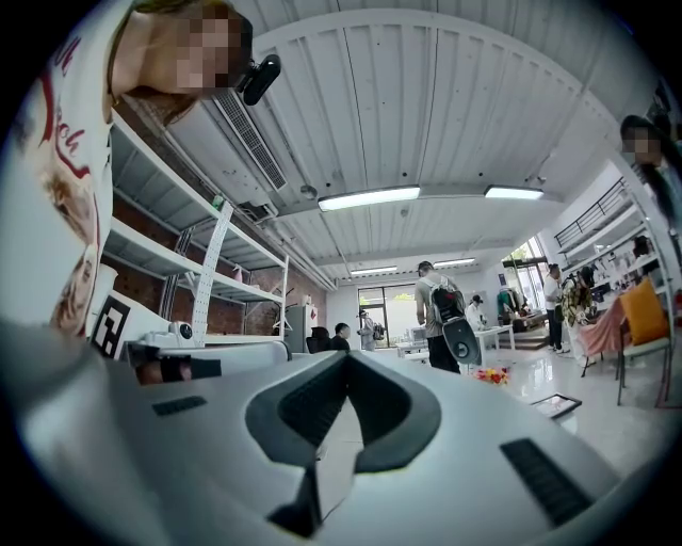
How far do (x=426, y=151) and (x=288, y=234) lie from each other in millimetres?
2696

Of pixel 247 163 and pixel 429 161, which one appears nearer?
pixel 247 163

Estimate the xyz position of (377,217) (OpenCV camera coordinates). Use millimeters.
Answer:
(565, -976, 2772)

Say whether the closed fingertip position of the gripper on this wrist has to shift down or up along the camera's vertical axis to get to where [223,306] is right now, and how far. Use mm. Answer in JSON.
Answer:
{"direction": "down", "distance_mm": 370}

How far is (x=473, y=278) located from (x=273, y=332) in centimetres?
599.9

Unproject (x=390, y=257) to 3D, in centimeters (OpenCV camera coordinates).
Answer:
(110.1, -34.8, 391.0)

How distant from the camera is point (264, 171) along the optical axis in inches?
57.98

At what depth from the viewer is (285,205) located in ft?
7.807

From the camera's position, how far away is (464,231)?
10.481 ft

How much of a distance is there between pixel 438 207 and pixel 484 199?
902mm

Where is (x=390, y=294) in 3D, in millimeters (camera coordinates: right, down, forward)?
(1468, 772, 5196)

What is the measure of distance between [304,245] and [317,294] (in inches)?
71.77

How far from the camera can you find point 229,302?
1752 millimetres

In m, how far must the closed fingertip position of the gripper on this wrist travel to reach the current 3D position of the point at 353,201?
1.970

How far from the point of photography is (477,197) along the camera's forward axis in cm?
190.3

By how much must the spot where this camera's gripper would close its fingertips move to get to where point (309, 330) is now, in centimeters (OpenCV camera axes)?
(-61.3, 93.9, 249.9)

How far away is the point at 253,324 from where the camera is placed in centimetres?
213.4

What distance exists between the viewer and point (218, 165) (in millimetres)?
1255

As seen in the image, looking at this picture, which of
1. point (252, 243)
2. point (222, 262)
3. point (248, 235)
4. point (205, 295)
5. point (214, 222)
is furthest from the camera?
point (248, 235)

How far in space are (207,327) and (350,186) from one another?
2.511 m

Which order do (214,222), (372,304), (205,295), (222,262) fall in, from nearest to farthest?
1. (205,295)
2. (214,222)
3. (222,262)
4. (372,304)

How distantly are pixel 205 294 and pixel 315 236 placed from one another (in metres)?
2.579

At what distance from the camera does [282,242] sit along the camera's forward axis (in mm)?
2698

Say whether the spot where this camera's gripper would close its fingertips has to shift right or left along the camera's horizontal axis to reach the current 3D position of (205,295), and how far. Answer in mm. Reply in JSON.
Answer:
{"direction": "left", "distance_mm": 916}

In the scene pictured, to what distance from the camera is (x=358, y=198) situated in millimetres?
1832

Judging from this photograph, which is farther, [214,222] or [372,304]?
[372,304]

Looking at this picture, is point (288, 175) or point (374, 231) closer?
point (288, 175)
